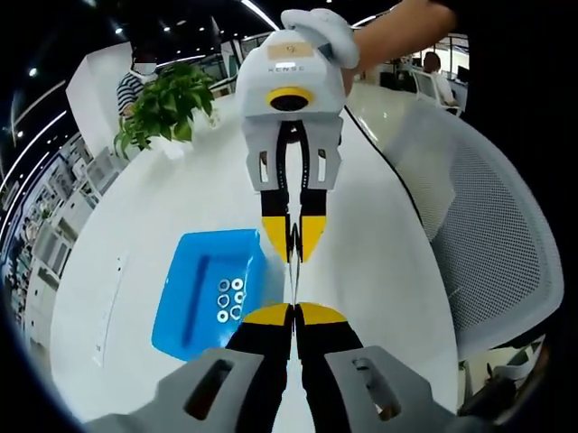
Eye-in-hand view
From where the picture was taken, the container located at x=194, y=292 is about 231mm away.
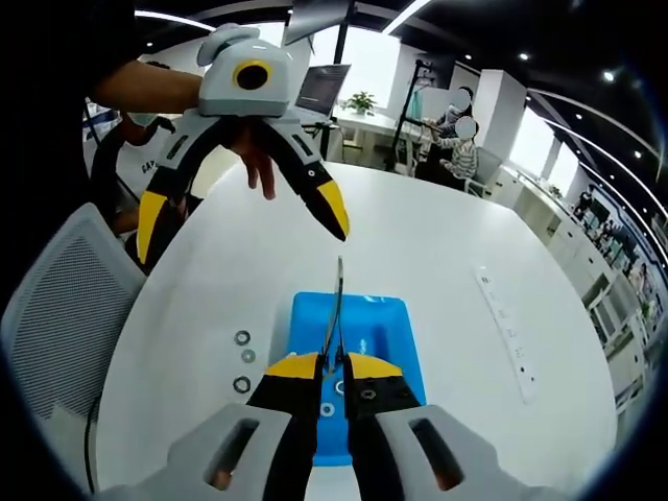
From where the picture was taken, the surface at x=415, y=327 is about 276mm away.
